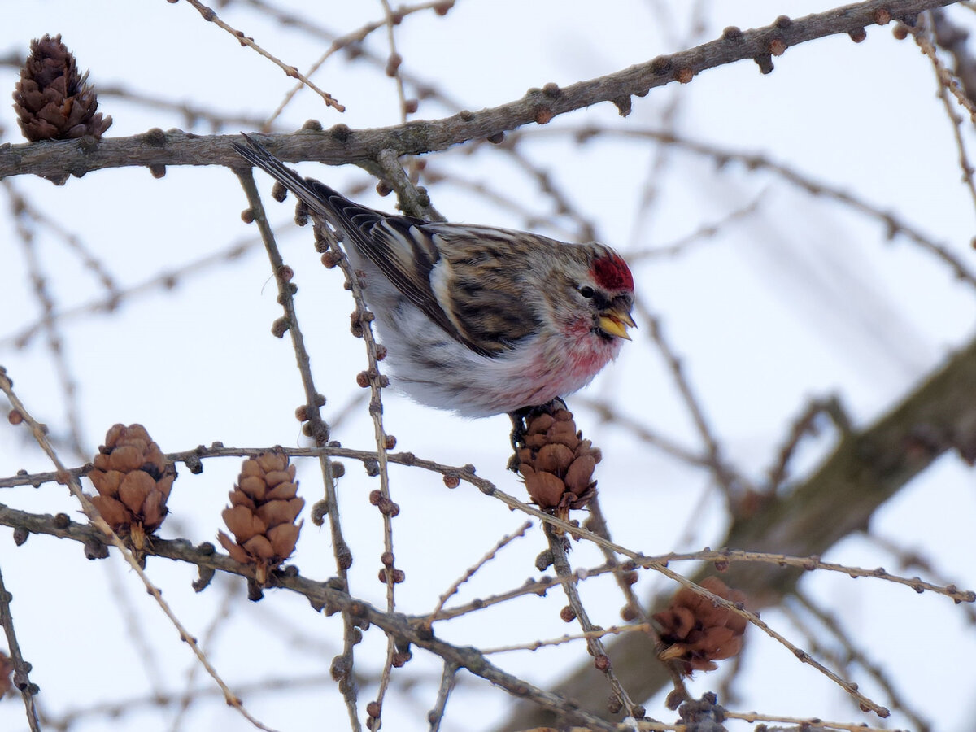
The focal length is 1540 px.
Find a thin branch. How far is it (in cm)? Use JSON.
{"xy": [585, 621], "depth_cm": 41.1}
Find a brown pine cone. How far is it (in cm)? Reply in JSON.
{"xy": [263, 514], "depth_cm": 39.5}
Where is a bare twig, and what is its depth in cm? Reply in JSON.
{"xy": [475, 569], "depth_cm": 37.4}
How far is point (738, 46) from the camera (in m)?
0.483
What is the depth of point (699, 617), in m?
0.424
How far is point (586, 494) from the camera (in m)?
0.474
